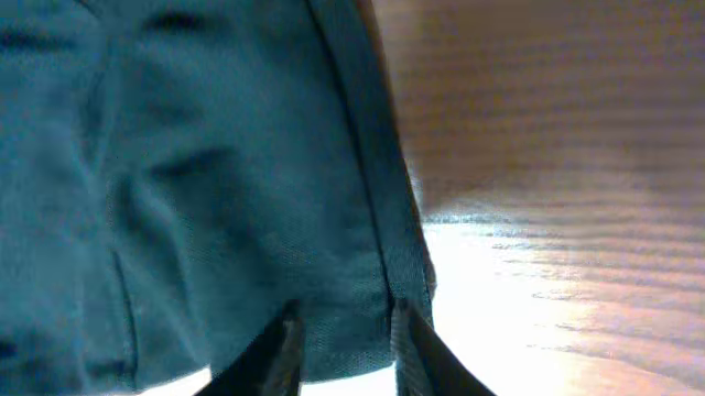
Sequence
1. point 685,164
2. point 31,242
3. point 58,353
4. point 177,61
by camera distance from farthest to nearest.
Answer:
point 58,353 → point 31,242 → point 177,61 → point 685,164

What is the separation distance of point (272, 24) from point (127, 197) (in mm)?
88

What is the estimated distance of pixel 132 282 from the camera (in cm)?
15.3

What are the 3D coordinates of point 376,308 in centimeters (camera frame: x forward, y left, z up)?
(12.7, -1.0, -4.0)

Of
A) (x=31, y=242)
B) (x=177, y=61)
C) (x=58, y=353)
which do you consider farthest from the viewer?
(x=58, y=353)

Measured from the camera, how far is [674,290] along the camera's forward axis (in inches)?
4.13

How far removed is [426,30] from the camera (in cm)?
9.7

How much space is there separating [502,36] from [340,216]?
7.0cm

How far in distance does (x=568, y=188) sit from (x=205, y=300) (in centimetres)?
13.5

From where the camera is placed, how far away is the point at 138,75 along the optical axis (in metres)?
0.12

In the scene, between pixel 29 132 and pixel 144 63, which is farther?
pixel 29 132

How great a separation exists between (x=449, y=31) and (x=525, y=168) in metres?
0.04

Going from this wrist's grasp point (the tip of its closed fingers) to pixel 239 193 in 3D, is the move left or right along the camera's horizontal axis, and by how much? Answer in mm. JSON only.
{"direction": "left", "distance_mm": 39}

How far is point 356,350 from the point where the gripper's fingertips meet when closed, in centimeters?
4.4

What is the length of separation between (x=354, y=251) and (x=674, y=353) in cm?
10.5

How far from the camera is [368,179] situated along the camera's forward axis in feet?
0.38

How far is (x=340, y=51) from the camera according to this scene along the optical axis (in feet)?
0.34

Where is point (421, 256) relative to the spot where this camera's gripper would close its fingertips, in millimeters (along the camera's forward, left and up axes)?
(24, -24, 15)

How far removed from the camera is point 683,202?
97 millimetres

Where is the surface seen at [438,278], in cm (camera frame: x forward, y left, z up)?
(12.2, -3.1, -2.8)

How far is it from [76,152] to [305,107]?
0.10 meters

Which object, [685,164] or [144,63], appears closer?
[685,164]

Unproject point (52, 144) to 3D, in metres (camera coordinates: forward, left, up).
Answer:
(0.139, 0.117, 0.020)

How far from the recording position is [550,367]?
0.12 meters

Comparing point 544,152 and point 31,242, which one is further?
point 31,242

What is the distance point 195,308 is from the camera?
0.478 feet

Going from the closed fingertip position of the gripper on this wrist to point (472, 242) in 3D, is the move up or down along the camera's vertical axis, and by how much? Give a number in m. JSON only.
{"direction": "up", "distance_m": 0.020}
